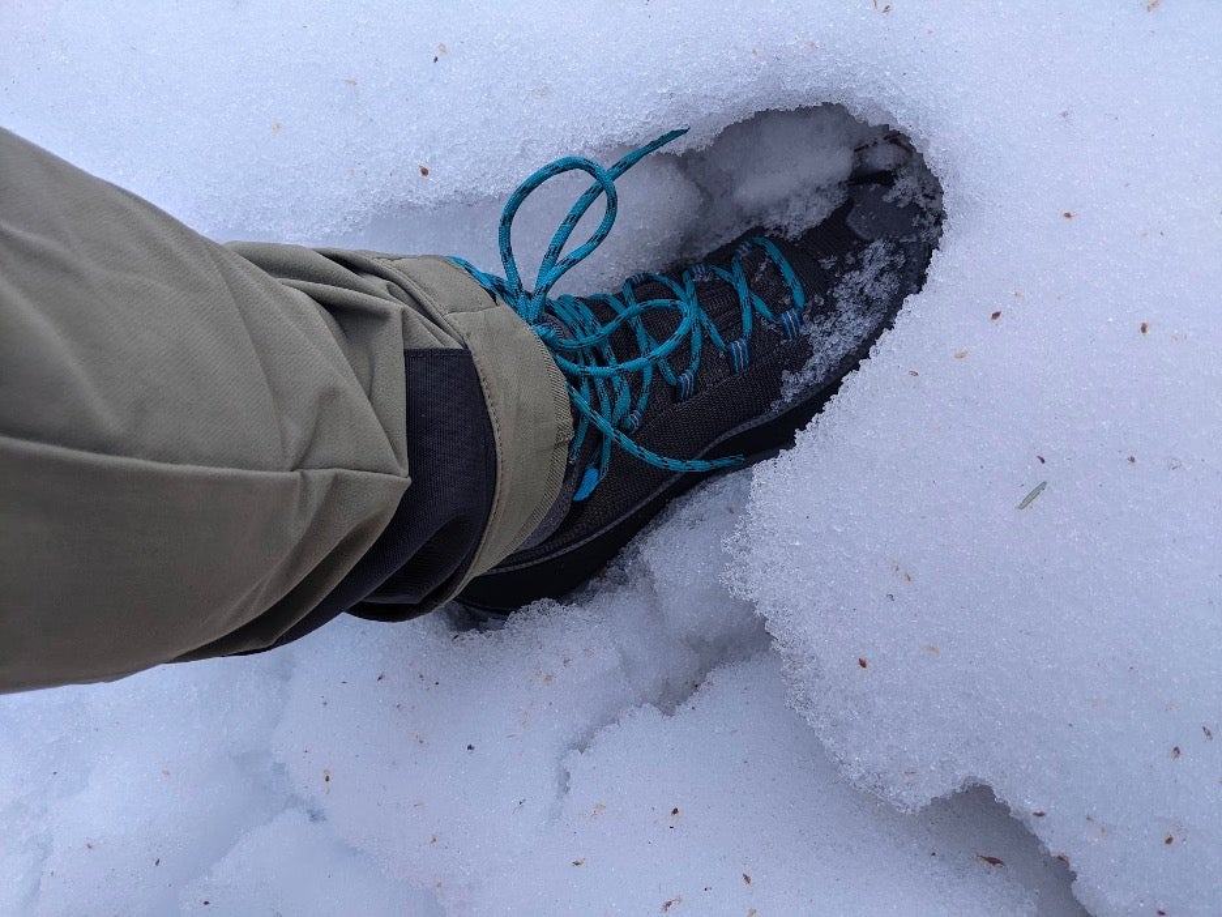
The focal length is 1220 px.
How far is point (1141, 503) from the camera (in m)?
0.406
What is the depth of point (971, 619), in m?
0.413
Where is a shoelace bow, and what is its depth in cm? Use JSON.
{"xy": [627, 310], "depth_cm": 47.9}
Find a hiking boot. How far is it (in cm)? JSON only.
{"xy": [699, 355], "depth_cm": 49.3}
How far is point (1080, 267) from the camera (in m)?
0.420
